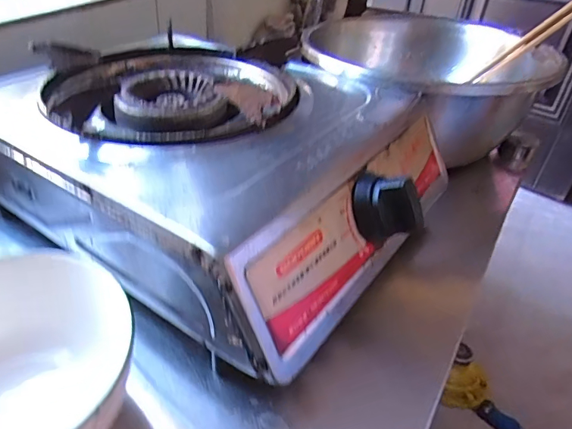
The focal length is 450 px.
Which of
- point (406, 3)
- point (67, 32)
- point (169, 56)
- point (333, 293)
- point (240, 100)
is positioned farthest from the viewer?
point (406, 3)

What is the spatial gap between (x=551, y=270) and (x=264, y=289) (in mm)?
1633

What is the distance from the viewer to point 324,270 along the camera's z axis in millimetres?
295

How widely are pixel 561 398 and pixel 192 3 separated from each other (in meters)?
1.269

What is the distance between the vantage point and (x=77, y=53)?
1.296 feet

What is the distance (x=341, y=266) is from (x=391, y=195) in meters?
0.060

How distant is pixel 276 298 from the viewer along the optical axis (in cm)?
26.1

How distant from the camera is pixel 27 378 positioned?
0.257 m

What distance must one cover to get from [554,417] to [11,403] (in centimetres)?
123.4

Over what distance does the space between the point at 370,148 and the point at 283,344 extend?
0.546ft

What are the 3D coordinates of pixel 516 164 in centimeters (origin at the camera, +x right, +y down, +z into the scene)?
(26.4, -5.8, 57.0)

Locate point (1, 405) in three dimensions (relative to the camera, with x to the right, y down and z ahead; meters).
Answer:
(-0.166, 0.112, 0.246)

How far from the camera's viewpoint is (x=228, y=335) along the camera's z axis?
0.260 m

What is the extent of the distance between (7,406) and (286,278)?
0.592 ft

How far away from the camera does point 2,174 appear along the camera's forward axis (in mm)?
351

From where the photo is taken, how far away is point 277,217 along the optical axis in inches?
10.48

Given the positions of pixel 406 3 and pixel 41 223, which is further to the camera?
pixel 406 3

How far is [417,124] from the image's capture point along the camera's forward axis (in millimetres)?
413

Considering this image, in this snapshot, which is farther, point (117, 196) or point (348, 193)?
point (348, 193)

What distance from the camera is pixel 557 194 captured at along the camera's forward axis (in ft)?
6.089

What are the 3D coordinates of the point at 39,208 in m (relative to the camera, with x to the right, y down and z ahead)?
(-0.196, -0.005, 0.339)

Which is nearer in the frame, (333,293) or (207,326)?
(207,326)

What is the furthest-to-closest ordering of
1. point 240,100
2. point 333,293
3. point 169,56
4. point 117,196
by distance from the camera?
1. point 169,56
2. point 240,100
3. point 333,293
4. point 117,196
